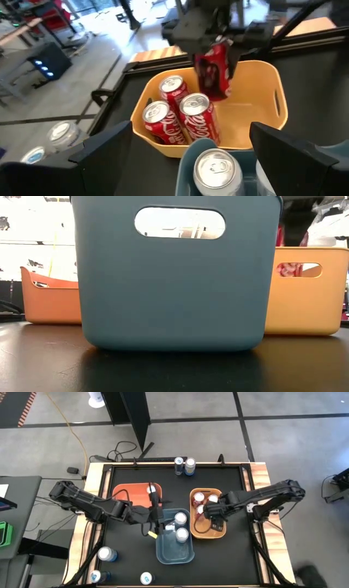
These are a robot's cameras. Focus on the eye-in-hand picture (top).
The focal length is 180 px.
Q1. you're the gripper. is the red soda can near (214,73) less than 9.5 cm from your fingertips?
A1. Nope.

